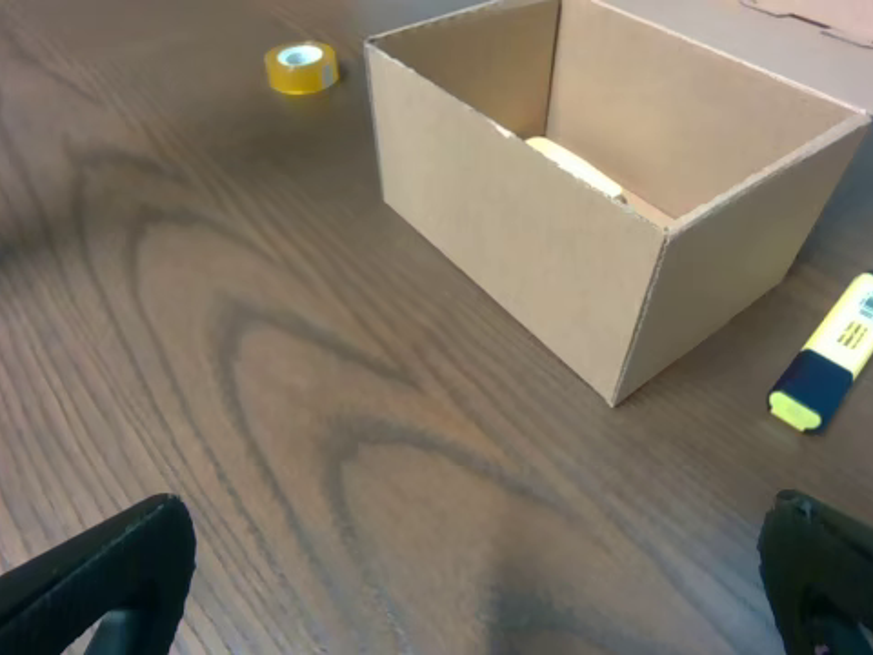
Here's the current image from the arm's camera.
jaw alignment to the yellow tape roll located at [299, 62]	13.4 cm left, then 6.7 cm up
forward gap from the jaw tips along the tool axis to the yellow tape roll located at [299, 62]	42.2 cm
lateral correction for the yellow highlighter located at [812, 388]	14.8 cm right
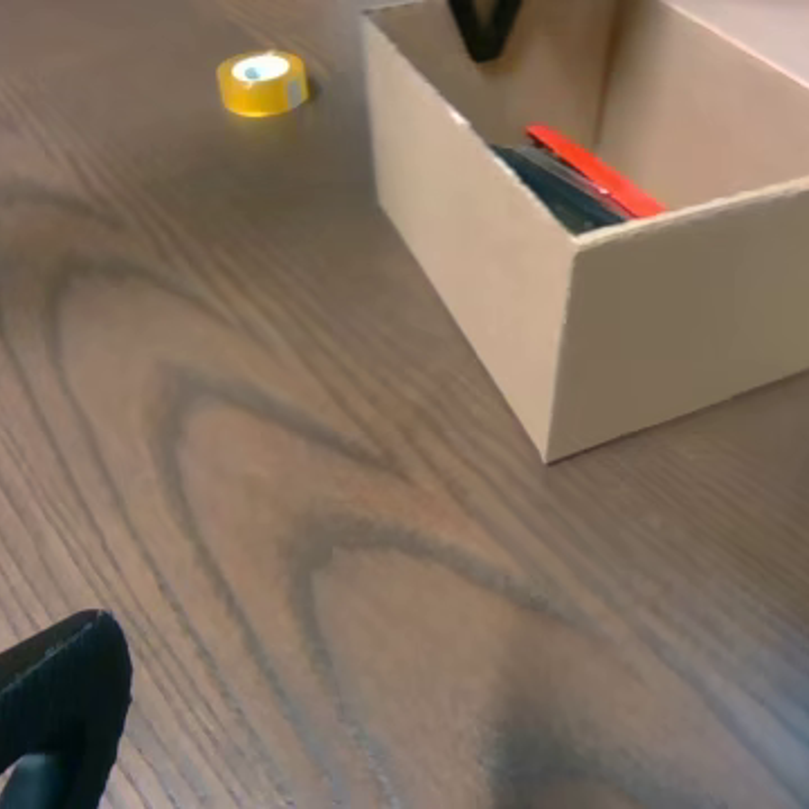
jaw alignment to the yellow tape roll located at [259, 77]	13.3 cm left, then 6.7 cm up
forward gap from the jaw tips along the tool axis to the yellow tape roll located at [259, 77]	42.0 cm
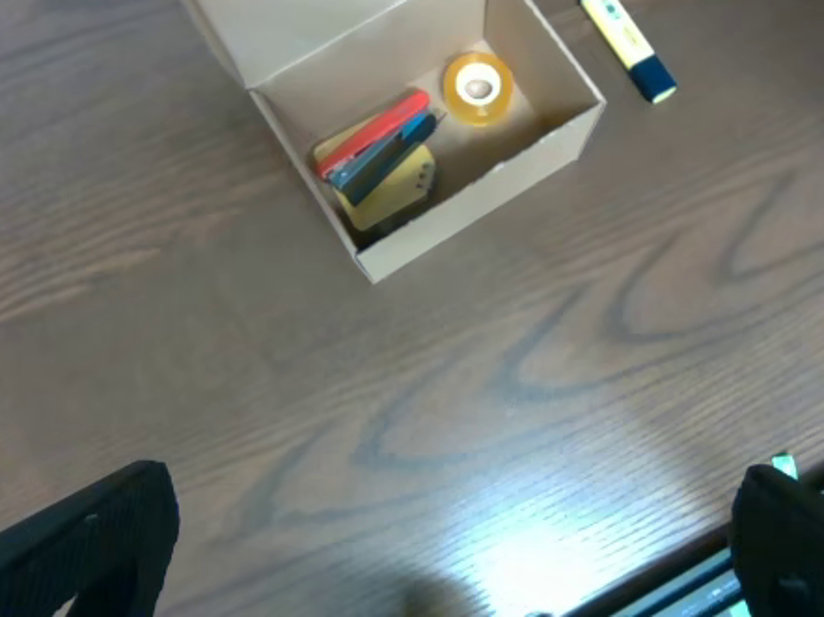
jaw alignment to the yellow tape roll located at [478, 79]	2.4 cm right, then 0.4 cm up
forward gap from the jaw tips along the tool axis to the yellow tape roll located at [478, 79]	43.8 cm
